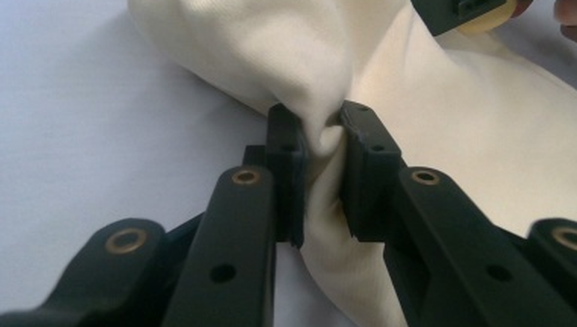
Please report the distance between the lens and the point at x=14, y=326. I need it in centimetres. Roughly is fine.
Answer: Around 4 centimetres.
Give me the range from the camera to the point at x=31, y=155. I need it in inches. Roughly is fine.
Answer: 4 inches.
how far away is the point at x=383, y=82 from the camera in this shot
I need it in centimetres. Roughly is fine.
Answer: Somewhere near 13 centimetres.
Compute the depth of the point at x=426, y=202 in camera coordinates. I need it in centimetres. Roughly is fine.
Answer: Maybe 7 centimetres.
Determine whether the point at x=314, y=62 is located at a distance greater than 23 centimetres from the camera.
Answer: No
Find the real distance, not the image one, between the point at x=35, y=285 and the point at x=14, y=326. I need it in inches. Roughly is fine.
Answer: Straight line: 2 inches.
